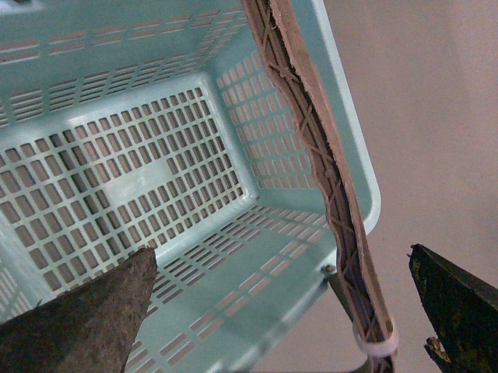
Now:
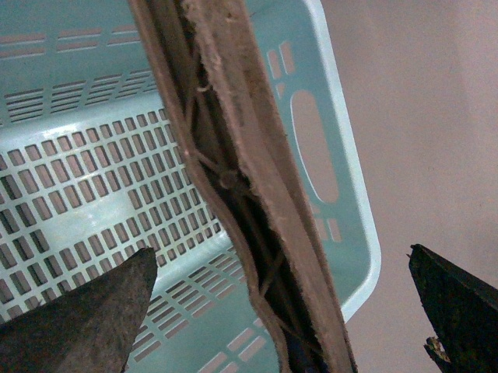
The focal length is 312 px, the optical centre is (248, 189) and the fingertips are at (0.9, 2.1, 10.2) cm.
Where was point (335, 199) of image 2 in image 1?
[344, 160]
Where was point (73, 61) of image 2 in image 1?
[136, 47]
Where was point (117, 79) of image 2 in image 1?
[160, 63]
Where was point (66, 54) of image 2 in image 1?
[133, 41]
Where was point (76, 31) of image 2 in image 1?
[144, 22]
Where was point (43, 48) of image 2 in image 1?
[121, 36]
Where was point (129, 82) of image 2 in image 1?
[167, 66]
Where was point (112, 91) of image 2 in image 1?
[153, 74]
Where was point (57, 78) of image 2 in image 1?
[123, 61]
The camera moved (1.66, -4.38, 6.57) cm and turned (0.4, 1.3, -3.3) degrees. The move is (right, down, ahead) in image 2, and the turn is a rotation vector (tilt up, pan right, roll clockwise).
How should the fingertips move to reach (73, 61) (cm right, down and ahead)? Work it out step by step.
Same point in image 1: (136, 47)
Lens distortion: small
With the camera's turn undone = (136, 47) rotated by (-0.4, -1.3, 3.3) degrees = (137, 42)
Disparity in x = 137 - 73 = 64 px
Pixels from centre = 137 - 248 = -111 px
Depth = (focal length * move right - pixels from centre * move ahead) / disparity = (312 * 1.66 - (-111) * 6.57) / 64 = (517.92 - (-729.27)) / 64 = 1247.19 / 64 = 19.5 cm
Right of the camera: about -11.1 cm
Down from the camera: about -8.1 cm
Offset = (right, down, depth) - fingertips = (-11.1, -8.1, 19.5) - (0.9, 2.1, 10.2) = (-12.0, -10.2, 9.3) cm
Between the fingers? no
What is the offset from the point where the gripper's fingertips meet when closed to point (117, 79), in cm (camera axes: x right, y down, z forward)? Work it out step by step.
Same point in image 1: (160, 63)
Lens distortion: small
With the camera's turn undone = (160, 63) rotated by (-0.4, -1.3, 3.3) degrees = (160, 60)
Disparity in x = 160 - 117 = 43 px
Pixels from centre = 160 - 248 = -88 px
Depth = (focal length * move right - pixels from centre * move ahead) / disparity = (312 * 1.66 - (-88) * 6.57) / 43 = (517.92 - (-578.16)) / 43 = 1096.08 / 43 = 25.5 cm
Right of the camera: about -10.8 cm
Down from the camera: about -9.2 cm
Offset = (right, down, depth) - fingertips = (-10.8, -9.2, 25.5) - (0.9, 2.1, 10.2) = (-11.7, -11.3, 15.3) cm
Between the fingers? no
